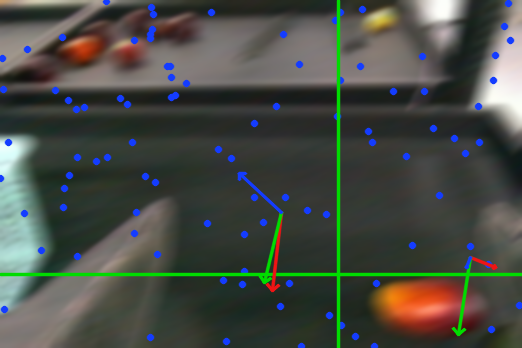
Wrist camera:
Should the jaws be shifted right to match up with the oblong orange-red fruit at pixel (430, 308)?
Yes
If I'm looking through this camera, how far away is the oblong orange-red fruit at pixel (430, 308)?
45.5 cm
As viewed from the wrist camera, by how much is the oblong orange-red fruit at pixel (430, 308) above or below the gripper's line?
34.1 cm down
